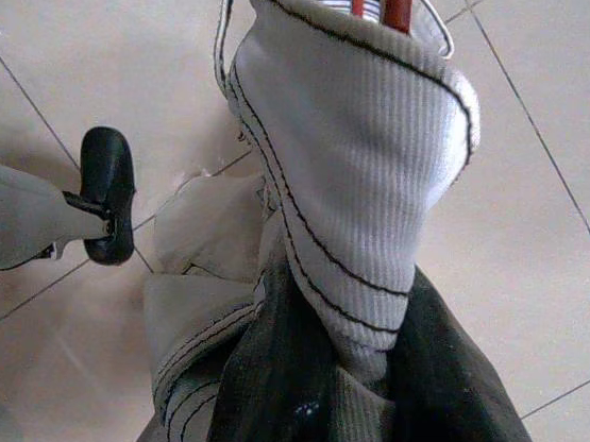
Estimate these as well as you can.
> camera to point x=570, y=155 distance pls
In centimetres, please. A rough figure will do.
About 61 cm.
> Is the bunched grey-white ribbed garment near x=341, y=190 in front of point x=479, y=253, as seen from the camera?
Yep.
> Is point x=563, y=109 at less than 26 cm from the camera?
Nope.
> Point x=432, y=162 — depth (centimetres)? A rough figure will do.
About 5 cm.
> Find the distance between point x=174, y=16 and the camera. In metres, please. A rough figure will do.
About 0.58 m.
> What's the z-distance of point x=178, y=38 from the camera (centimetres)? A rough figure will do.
About 59 cm.
